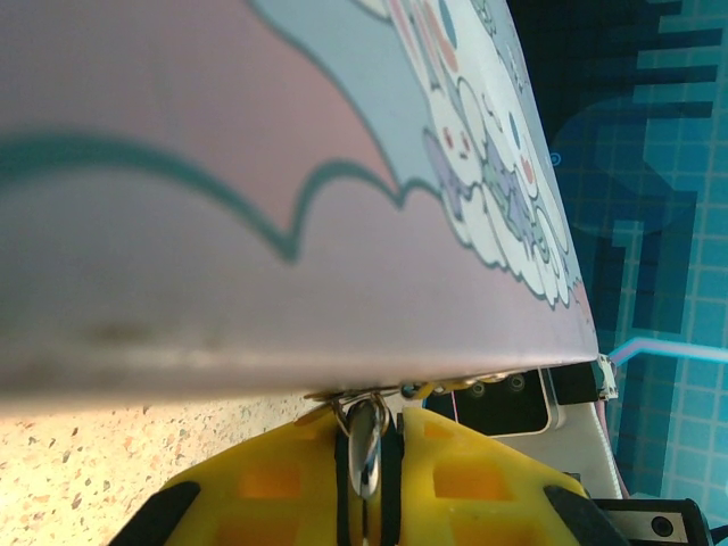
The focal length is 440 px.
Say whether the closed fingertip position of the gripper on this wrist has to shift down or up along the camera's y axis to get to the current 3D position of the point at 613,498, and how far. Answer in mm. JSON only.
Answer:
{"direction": "down", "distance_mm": 47}

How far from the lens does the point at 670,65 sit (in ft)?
1.797

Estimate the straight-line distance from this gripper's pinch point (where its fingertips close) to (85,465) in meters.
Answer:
0.099

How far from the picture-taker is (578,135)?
23.08 inches

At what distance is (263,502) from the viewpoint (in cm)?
5.9

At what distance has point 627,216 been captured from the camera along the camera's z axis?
0.564m

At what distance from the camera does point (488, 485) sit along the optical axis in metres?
0.069

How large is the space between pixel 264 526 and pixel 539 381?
154mm

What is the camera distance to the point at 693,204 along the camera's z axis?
21.17 inches

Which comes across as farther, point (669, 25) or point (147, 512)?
point (669, 25)

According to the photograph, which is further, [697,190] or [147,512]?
[697,190]

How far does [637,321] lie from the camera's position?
55.7 cm

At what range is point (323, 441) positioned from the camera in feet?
0.243

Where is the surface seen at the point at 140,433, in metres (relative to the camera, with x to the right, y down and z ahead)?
(-0.078, 0.056, 0.153)

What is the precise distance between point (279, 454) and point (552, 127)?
0.634 m

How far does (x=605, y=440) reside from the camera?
180 mm

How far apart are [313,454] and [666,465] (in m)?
0.640

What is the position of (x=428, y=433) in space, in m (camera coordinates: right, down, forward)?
(0.011, 0.028, 0.078)

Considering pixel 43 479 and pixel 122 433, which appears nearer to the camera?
pixel 43 479

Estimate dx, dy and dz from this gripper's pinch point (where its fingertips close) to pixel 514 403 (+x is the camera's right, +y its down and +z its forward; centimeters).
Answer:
(6.3, 2.1, 9.3)

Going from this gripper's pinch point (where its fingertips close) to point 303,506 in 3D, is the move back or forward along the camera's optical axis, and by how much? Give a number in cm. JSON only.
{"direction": "back", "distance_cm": 3.6}

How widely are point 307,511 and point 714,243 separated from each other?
643 mm

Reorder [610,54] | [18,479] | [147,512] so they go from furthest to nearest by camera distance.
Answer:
1. [610,54]
2. [18,479]
3. [147,512]

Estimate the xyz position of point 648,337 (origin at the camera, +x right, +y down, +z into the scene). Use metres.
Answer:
(0.359, 0.082, 0.552)

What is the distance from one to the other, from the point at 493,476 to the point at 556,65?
66.0 cm

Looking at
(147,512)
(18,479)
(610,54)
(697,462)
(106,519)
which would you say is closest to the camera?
(147,512)
